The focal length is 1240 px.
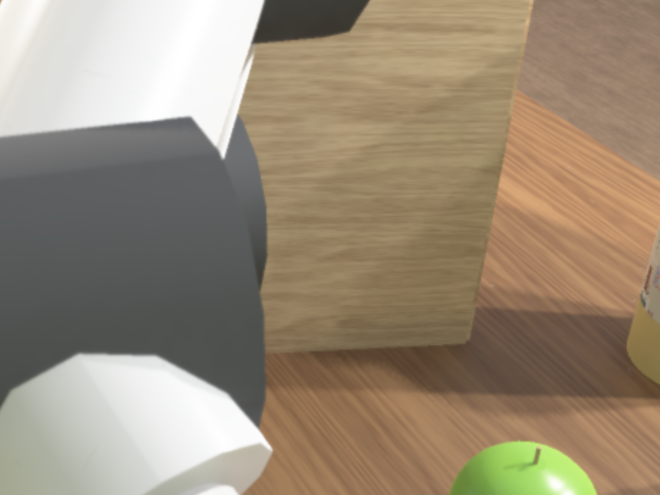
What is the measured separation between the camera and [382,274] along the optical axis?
2.547 ft

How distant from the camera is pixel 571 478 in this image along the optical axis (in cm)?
61.1

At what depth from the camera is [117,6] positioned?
0.352 meters

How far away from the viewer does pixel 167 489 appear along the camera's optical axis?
285 mm

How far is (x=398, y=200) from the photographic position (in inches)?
29.55

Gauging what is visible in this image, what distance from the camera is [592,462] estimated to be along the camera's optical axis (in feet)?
2.389

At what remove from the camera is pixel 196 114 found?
357 millimetres

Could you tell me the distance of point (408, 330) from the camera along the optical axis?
2.638 feet

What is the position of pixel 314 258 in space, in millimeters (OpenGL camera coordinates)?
(-9, -7, -759)

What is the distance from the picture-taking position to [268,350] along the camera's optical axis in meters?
0.788

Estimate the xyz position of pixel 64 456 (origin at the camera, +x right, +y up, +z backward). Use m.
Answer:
(-0.060, -0.048, -0.277)
